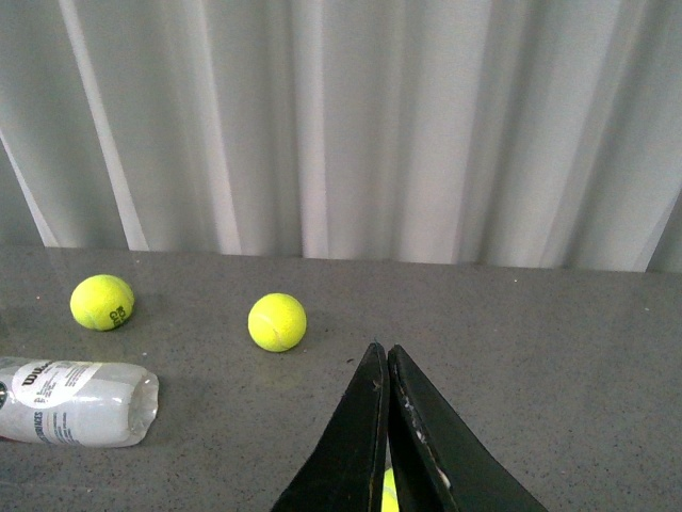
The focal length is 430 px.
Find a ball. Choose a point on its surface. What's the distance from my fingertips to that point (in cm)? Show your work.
Where the fingertips would meet: pixel (374, 356), depth ≈ 10.0 cm
Ball: pixel (102, 299), depth ≈ 50.9 cm
Forward = object depth - fingertip depth = 50.9 - 10.0 = 40.9 cm
Right of the fingertips ≈ -29.6 cm
Down from the fingertips ≈ 2.4 cm
Distance = √(forward² + right² + down²) = √(40.9² + (-29.6)² + 2.4²) = 50.5 cm
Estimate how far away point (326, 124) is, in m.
0.575
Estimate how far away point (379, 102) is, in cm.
58.6
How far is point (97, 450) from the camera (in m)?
0.383
